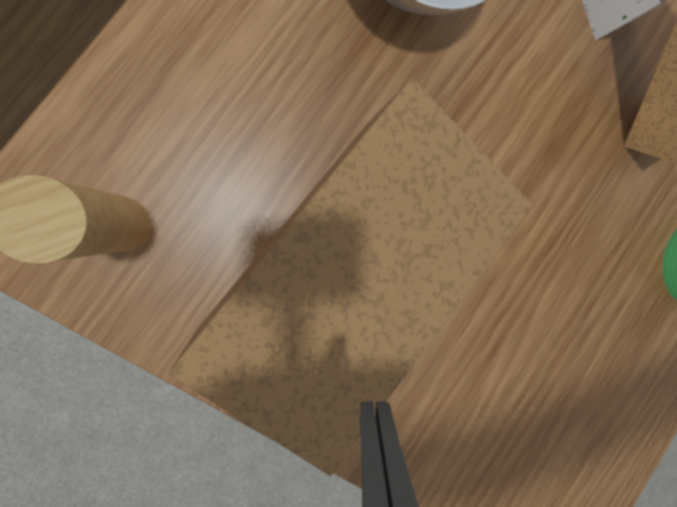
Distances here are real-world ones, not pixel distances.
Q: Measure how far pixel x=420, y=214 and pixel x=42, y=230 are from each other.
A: Approx. 0.171 m
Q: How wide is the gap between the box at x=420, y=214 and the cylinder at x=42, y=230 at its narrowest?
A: Approx. 0.063 m
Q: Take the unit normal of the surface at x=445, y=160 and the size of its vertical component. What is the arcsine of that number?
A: Approx. 90 degrees
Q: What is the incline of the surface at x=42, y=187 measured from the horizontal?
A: Approx. 0 degrees
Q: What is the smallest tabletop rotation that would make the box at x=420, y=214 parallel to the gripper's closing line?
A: Approx. 51 degrees
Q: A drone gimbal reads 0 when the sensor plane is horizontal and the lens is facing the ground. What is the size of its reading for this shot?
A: Approx. 14 degrees
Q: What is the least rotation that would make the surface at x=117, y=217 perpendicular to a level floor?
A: Approx. 0 degrees
